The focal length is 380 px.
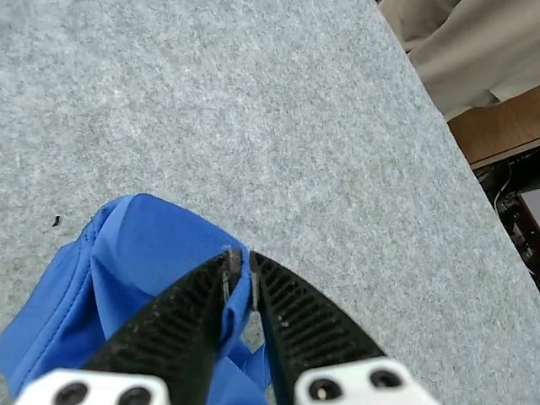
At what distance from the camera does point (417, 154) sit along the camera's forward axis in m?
0.413

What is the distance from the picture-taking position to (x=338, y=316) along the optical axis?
99mm

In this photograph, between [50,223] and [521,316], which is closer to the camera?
[50,223]

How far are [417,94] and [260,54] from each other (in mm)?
193

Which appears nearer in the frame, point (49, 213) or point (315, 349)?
point (315, 349)

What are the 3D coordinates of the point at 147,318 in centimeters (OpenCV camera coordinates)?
(-2.9, 3.1, 9.9)

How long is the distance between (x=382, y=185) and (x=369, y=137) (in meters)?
0.052

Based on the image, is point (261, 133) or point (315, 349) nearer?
point (315, 349)

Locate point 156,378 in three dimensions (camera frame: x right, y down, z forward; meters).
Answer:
(-0.022, 0.038, 0.081)

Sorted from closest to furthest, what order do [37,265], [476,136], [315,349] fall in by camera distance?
[315,349] < [37,265] < [476,136]

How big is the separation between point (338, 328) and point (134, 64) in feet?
0.958

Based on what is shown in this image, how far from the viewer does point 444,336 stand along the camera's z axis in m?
0.357

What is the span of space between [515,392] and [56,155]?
457mm

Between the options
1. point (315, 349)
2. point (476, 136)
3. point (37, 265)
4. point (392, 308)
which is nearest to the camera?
point (315, 349)

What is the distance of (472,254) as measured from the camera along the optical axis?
0.399m

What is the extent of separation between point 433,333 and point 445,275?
59mm

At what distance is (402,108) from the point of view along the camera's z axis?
1.394 ft

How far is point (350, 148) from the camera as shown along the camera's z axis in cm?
38.2

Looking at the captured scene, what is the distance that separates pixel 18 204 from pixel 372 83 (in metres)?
0.352

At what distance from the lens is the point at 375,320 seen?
0.337 metres

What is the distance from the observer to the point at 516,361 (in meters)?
0.377

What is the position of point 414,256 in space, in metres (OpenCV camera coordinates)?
(0.150, 0.058, 0.372)

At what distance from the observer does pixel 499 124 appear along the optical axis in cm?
111.3
